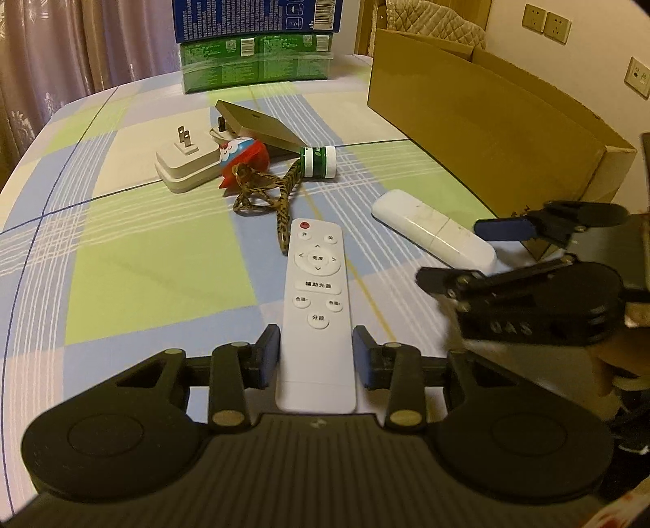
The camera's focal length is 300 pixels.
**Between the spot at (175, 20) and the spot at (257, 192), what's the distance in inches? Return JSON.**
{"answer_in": 14.2}

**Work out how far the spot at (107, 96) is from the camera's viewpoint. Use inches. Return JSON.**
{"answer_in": 17.8}

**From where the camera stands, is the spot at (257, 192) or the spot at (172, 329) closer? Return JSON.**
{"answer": "spot at (172, 329)"}

